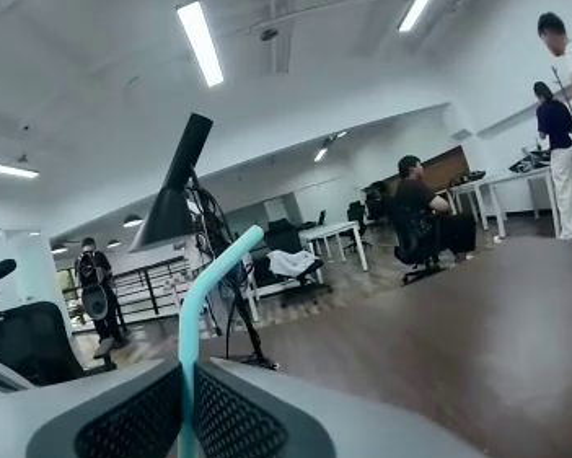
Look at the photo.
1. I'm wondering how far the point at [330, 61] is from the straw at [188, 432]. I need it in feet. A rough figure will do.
16 ft
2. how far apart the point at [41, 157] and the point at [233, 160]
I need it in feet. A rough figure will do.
12 ft
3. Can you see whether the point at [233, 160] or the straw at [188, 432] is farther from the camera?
the point at [233, 160]
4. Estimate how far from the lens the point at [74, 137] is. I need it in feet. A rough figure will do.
10 ft
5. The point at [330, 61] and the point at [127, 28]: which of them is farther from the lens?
the point at [330, 61]
